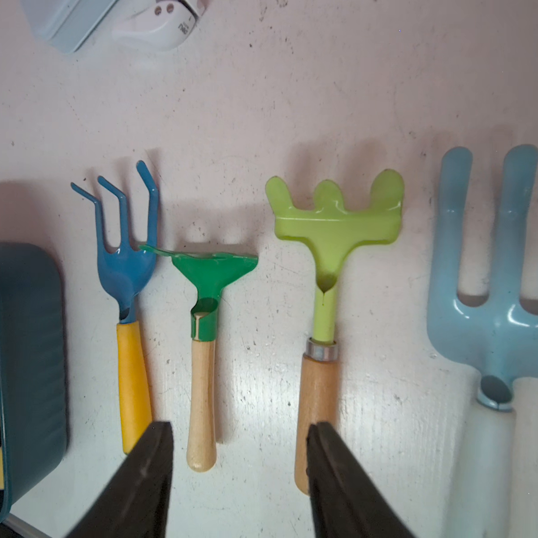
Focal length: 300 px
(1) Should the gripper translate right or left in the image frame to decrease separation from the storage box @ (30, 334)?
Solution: left
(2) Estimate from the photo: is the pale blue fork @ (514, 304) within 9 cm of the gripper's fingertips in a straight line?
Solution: no
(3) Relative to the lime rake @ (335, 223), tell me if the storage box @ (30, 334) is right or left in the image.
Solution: left
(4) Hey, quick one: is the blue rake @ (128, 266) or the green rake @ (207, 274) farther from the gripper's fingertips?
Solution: blue rake
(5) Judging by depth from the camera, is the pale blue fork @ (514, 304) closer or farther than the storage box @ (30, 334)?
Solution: closer
